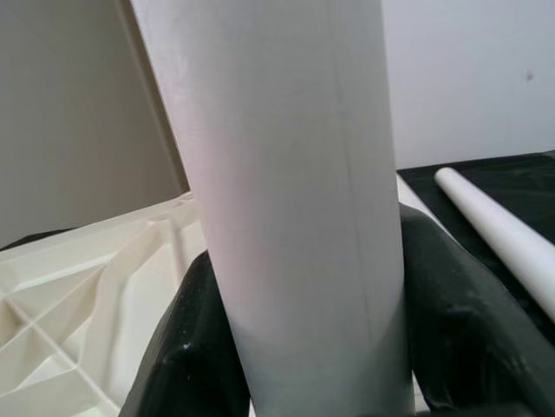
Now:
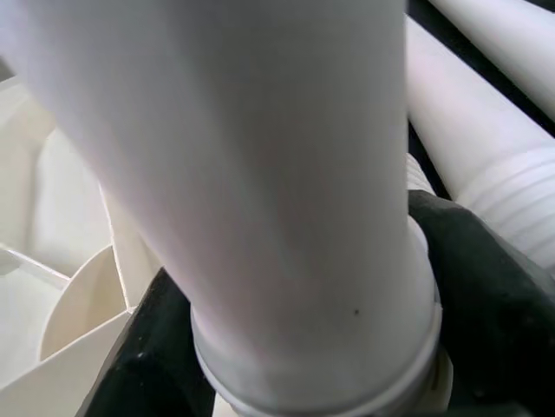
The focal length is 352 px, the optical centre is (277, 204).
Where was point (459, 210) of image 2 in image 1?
on the gripper
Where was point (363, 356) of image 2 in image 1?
out of view
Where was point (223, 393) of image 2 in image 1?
out of view
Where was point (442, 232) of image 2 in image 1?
on the gripper
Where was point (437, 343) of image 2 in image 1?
out of view
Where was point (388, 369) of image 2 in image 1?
out of view
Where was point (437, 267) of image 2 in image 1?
on the gripper
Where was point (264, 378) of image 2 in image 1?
out of view
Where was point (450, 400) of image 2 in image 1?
out of view
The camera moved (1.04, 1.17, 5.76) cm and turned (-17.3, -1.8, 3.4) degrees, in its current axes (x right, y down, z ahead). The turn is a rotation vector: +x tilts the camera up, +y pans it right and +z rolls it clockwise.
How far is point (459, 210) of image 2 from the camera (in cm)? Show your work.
In image 1: it moves with the camera, so can't triangulate
Depth ≈ 7.1 cm
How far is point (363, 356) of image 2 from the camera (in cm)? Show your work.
In image 1: out of view, so can't triangulate
Depth ≈ 5.7 cm
